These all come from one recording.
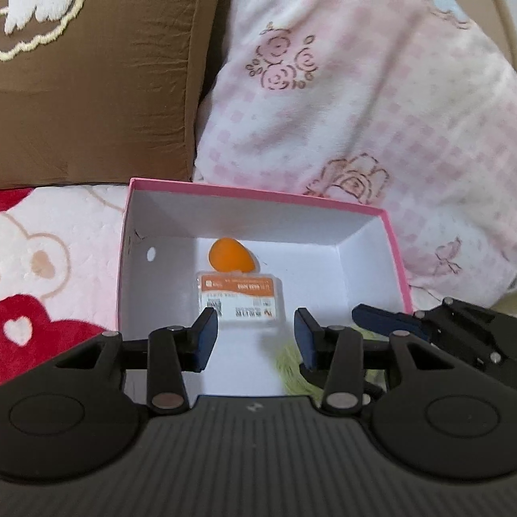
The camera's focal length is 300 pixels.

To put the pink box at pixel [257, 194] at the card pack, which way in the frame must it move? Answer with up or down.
down
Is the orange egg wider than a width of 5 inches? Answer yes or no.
no
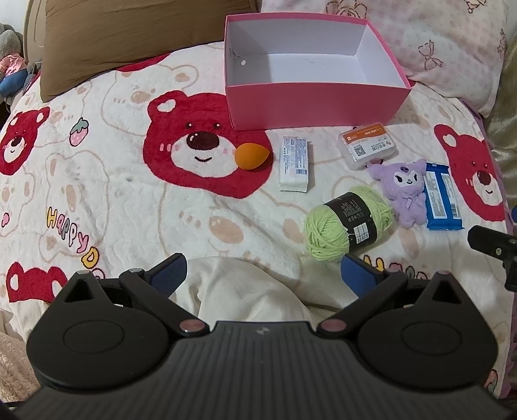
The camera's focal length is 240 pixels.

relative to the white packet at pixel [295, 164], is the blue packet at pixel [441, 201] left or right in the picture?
right
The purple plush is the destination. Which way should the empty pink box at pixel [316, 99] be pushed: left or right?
right
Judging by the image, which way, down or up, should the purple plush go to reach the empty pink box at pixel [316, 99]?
up
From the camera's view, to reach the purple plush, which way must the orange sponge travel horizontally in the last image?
right
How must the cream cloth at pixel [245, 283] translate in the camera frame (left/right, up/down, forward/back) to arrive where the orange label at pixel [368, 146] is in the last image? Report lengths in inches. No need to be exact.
right by 8, up by 7 and forward by 3
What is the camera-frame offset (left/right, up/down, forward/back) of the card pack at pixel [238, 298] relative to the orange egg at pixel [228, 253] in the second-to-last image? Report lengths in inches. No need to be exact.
right by 0, down by 2 and back by 0
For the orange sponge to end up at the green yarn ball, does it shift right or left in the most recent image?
right
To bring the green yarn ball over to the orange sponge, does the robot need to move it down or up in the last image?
up
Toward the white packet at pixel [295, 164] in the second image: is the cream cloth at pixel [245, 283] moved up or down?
up
